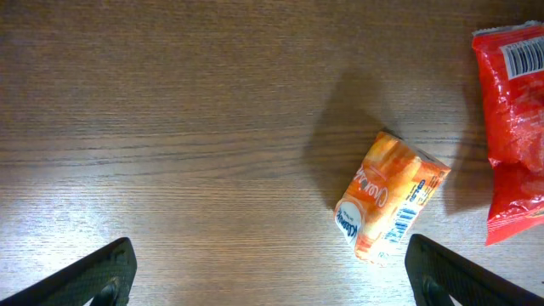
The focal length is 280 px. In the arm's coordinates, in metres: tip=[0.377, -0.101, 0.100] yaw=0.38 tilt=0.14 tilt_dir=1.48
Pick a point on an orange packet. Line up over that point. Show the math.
Orange packet: pixel (399, 177)
Spot straight below the gripper: (261, 151)
Error right in the image ≈ 0.078 m
Error up in the image ≈ -0.001 m
Image right, in the arm's axes = (cos(yaw), sin(yaw)) = (cos(0.38), sin(0.38)) = (0.929, 0.371)
Image up, in the arm's axes = (-sin(yaw), cos(yaw)) = (-0.371, 0.929)
Move = error right · image right + error up · image up = 0.078 · (0.929, 0.371) + (-0.001) · (-0.371, 0.929) = (0.073, 0.028) m
Goal = tip + move = (0.377, -0.101) + (0.073, 0.028) = (0.450, -0.073) m
Length of the move = √(0.073² + 0.028²) = 0.078 m
Lined up before moving (within 0.02 m)? 0.078 ≥ 0.02, so no
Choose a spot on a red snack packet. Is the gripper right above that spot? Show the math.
Red snack packet: pixel (508, 46)
Spot straight below the gripper: (261, 151)
Error right in the image ≈ 0.150 m
Error up in the image ≈ 0.071 m
Image right, in the arm's axes = (cos(yaw), sin(yaw)) = (cos(0.38), sin(0.38)) = (0.929, 0.371)
Image up, in the arm's axes = (-sin(yaw), cos(yaw)) = (-0.371, 0.929)
Move = error right · image right + error up · image up = 0.150 · (0.929, 0.371) + 0.071 · (-0.371, 0.929) = (0.113, 0.122) m
Goal = tip + move = (0.377, -0.101) + (0.113, 0.122) = (0.490, 0.021) m
Length of the move = √(0.113² + 0.122²) = 0.166 m
Lined up (within 0.02 m)? 0.166 ≥ 0.02, so no
